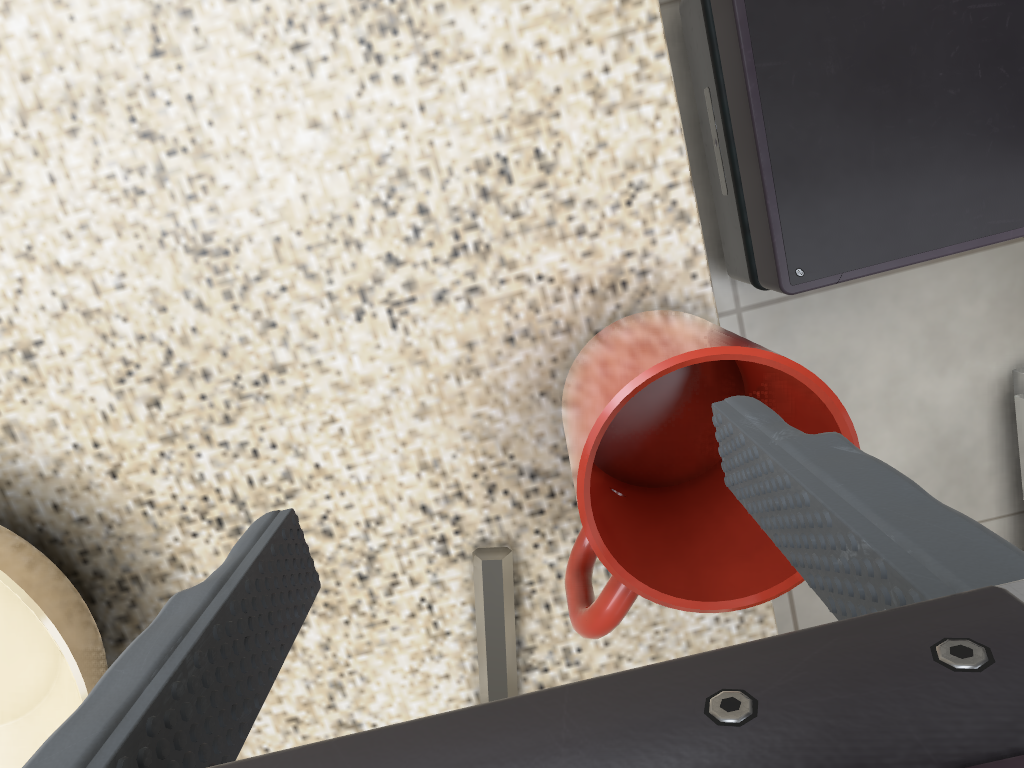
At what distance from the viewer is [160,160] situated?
27.9 cm

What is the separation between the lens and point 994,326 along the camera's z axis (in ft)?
3.56

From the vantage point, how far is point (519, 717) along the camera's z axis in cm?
6.8

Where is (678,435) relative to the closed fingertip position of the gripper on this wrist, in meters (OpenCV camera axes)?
(0.072, -0.007, 0.117)

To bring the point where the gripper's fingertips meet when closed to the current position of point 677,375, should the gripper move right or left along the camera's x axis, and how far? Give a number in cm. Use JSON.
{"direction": "right", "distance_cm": 7.0}

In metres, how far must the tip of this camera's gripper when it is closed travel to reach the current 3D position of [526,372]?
0.12

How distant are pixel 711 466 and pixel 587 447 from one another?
0.12 m

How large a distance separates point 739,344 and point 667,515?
0.323ft

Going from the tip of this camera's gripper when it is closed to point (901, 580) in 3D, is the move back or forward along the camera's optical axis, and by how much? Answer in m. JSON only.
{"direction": "back", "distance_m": 0.090}

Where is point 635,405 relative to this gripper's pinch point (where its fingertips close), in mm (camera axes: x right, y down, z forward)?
(53, -21, 114)

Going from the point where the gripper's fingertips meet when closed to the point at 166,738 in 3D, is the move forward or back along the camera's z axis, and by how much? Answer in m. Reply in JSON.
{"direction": "back", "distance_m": 0.073}

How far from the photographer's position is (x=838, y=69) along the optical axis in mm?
770

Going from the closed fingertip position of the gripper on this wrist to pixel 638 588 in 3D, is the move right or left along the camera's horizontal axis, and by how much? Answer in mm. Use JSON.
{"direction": "right", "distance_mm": 40}

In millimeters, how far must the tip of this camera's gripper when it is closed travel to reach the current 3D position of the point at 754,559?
102

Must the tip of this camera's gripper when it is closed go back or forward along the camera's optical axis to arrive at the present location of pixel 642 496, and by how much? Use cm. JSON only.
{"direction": "forward", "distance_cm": 11.2}

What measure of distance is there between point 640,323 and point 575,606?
108 mm

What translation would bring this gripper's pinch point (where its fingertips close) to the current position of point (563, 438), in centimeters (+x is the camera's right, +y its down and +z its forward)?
(2.3, -0.6, 12.4)

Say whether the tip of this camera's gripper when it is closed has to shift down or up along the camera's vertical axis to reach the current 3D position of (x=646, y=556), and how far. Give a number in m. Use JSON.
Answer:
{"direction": "down", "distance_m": 0.030}

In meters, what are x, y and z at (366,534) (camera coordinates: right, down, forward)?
(-0.066, 0.068, 0.318)

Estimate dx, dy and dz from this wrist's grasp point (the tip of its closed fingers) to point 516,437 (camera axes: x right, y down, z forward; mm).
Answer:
(2, -6, 123)
